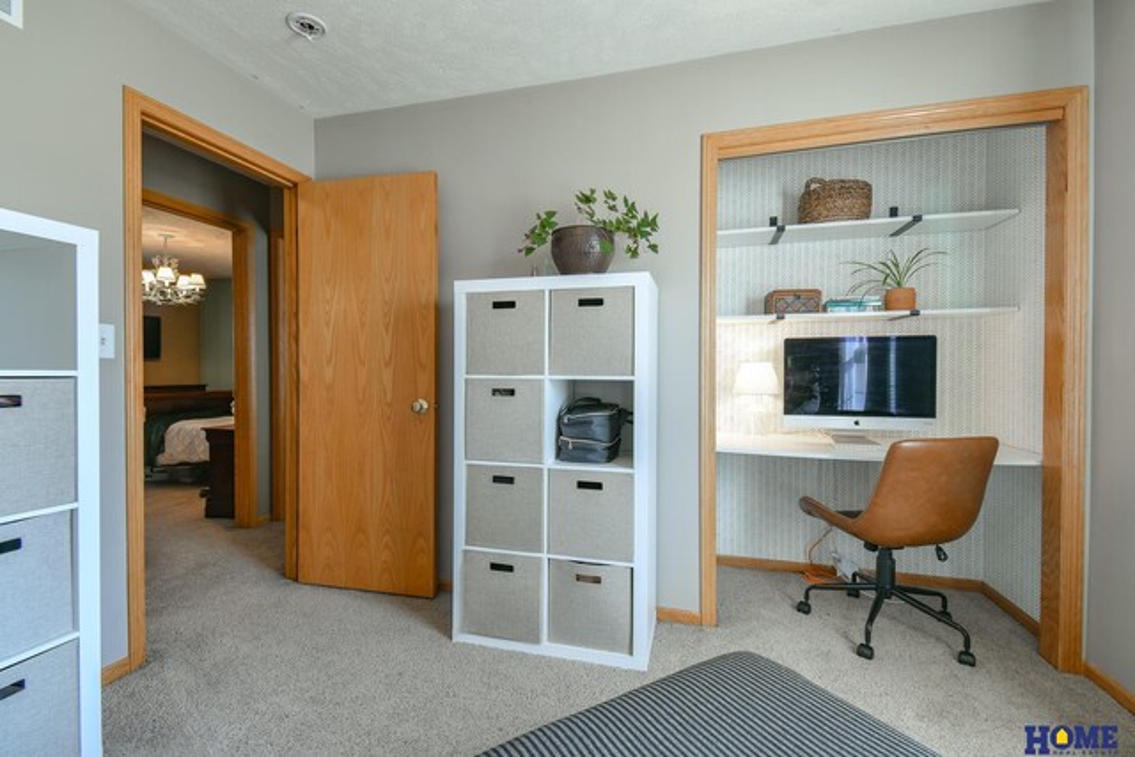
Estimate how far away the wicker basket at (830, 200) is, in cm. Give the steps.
Opposite edges: (798, 200), (872, 200)
Actual span ≈ 36.0 cm
Apparent span = 872 - 798 = 74 px
Focal length ≈ 500 px
Distance from the camera = focal length · actual span / apparent span = 500 · 36.0 / 74 = 243.2 cm
